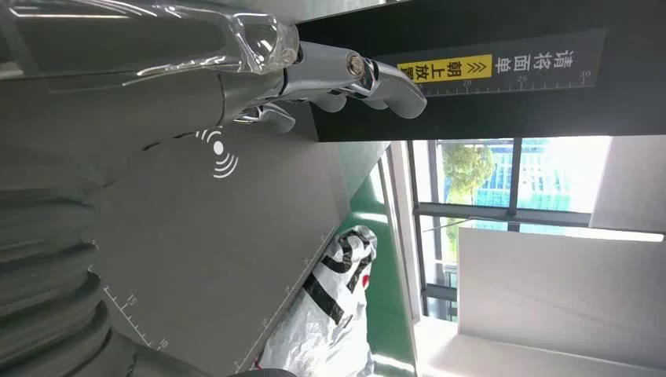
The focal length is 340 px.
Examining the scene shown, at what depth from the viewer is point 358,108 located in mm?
392

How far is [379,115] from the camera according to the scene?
38.5 cm

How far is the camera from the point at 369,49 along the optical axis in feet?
1.150
